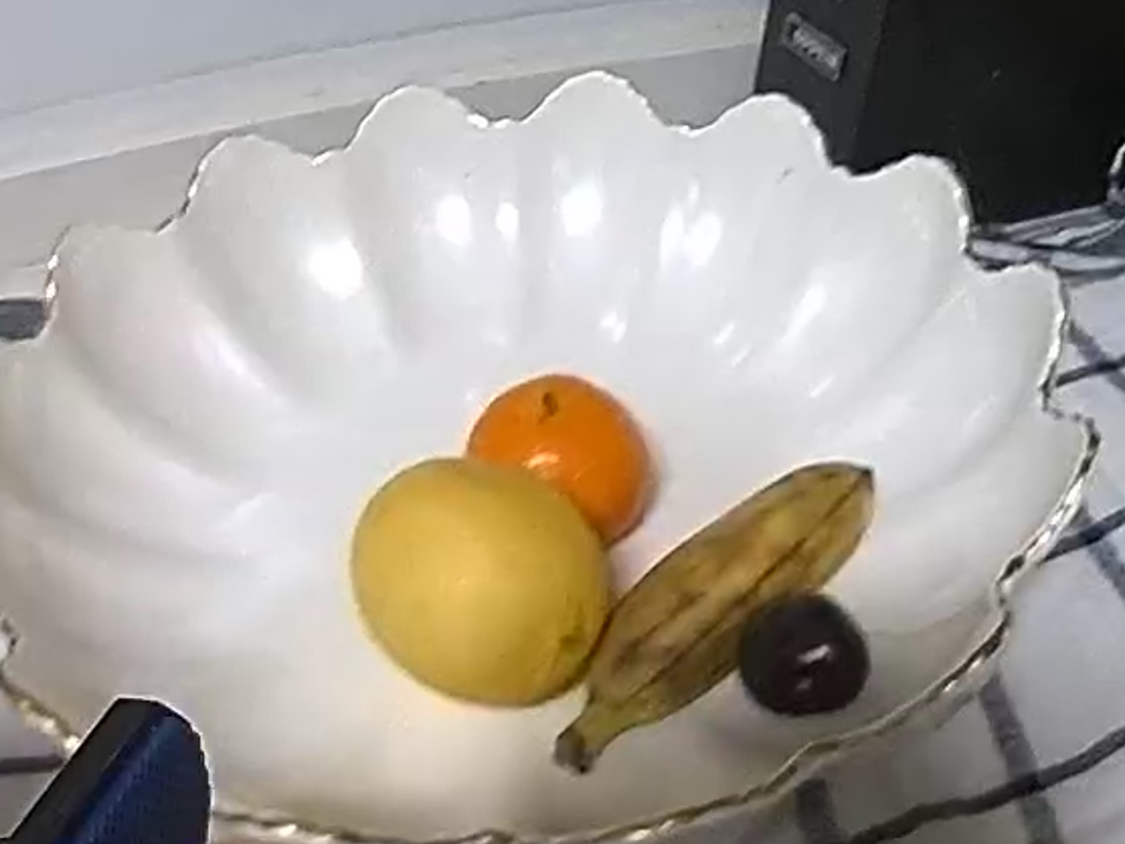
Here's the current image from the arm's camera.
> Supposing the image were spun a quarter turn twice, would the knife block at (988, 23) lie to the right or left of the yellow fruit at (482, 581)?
left
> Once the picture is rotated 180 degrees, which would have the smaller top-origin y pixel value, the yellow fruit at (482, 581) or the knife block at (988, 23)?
the yellow fruit
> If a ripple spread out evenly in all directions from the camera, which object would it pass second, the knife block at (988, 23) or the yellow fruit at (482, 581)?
the knife block
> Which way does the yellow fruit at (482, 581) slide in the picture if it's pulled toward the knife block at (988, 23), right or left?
right
